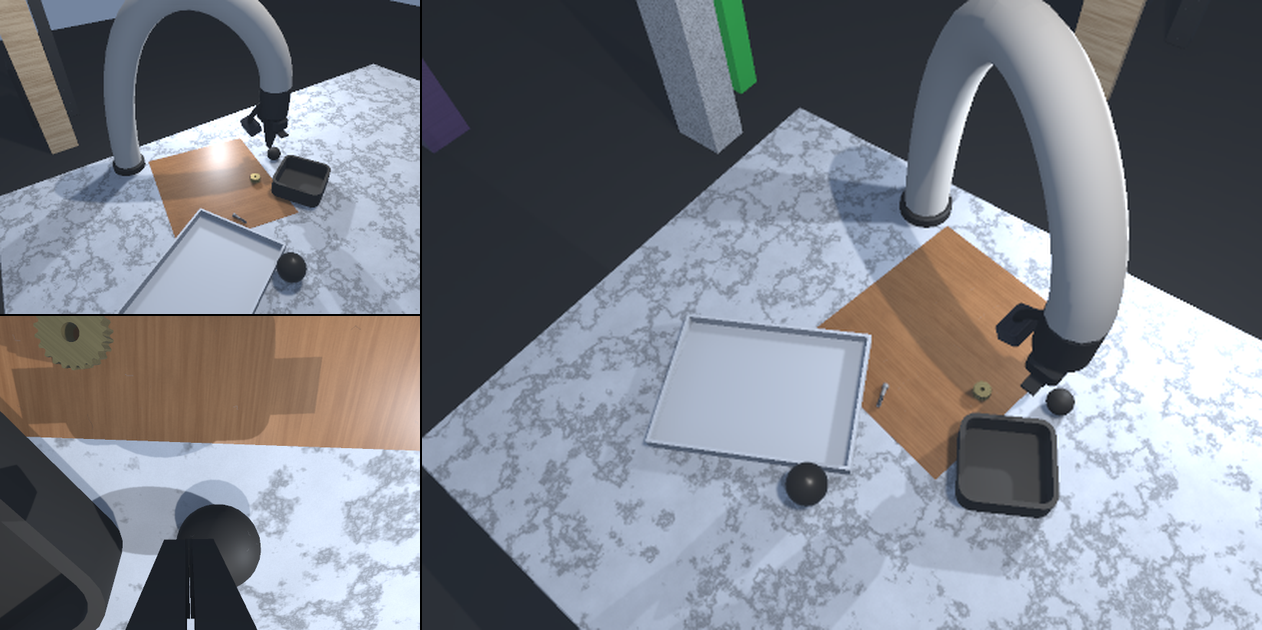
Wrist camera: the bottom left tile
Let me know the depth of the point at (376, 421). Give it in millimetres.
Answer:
146 millimetres
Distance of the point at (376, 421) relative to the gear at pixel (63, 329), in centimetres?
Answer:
13.9 centimetres
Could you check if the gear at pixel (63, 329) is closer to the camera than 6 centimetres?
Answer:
no
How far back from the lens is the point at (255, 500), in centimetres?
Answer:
15.5 centimetres
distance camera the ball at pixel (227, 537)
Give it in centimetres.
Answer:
12.2 centimetres
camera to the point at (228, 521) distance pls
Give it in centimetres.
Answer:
12.6 centimetres
